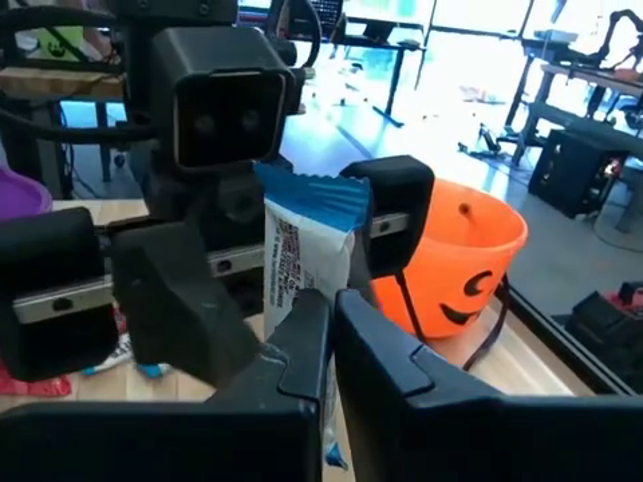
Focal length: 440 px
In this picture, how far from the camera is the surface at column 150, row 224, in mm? 159 millimetres or so.
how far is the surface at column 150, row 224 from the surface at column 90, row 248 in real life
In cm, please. Close to 2.3 centimetres.
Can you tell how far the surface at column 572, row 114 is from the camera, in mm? It's roughly 3261 millimetres from the lens.
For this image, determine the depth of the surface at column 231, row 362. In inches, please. It's about 5.0 inches away.
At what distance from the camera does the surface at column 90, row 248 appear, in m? The camera is 0.146 metres from the surface at column 90, row 248.
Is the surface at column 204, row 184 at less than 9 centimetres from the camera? nope
